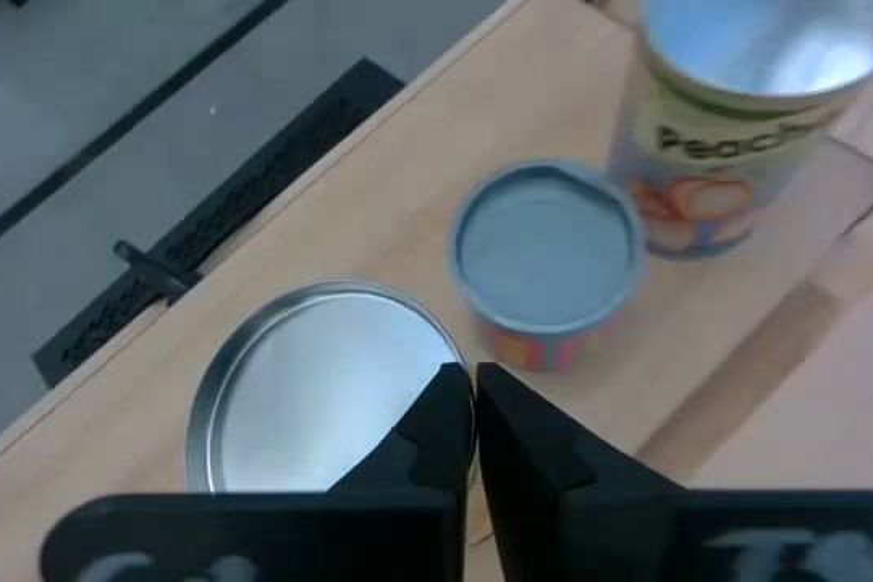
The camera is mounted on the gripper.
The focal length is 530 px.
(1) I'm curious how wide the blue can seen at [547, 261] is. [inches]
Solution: About 2.6 inches.
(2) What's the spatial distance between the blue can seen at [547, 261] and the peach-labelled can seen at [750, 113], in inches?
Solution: About 2.8 inches.
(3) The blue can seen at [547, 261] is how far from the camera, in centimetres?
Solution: About 17.7 centimetres.
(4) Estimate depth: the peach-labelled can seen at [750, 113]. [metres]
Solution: About 0.141 metres.
